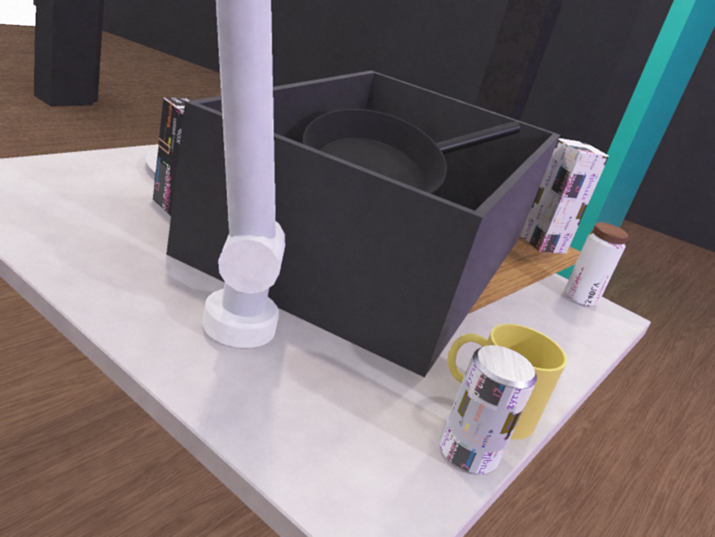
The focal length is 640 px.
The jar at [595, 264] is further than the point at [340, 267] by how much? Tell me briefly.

The jar at [595, 264] is farther by 26.3 centimeters.

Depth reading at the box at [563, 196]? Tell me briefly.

Its depth is about 121.8 centimeters.

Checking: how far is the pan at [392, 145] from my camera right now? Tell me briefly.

Roughly 113.8 centimeters from the viewpoint.

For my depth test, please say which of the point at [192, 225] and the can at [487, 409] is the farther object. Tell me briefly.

The point at [192, 225] is further away.

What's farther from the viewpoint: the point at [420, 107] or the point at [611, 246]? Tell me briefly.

My answer is the point at [420, 107].

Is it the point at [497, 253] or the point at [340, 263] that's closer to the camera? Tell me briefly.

The point at [340, 263] is nearer the lens.

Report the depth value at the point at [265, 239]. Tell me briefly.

The point at [265, 239] sits about 71.3 centimeters away.

